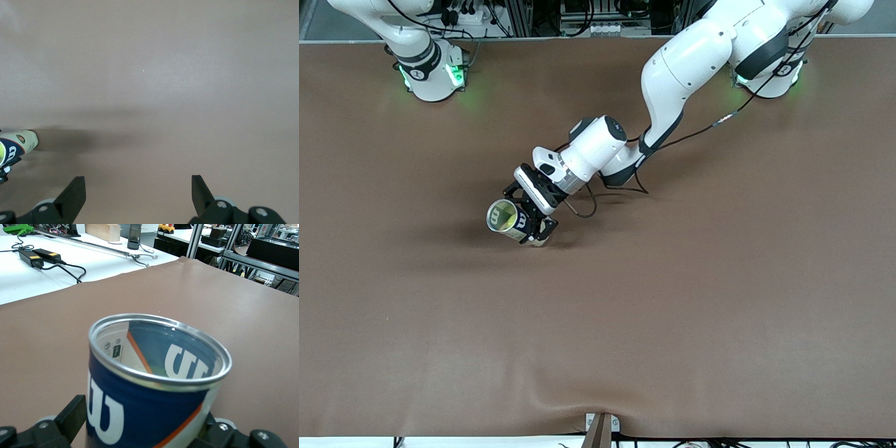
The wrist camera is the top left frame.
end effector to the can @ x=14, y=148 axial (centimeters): 28.0
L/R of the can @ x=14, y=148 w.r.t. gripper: left
